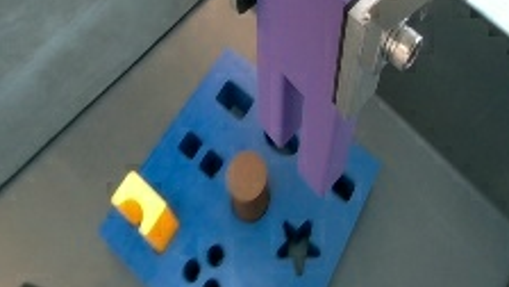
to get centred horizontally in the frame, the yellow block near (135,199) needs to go right.
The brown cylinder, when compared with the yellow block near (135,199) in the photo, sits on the right.
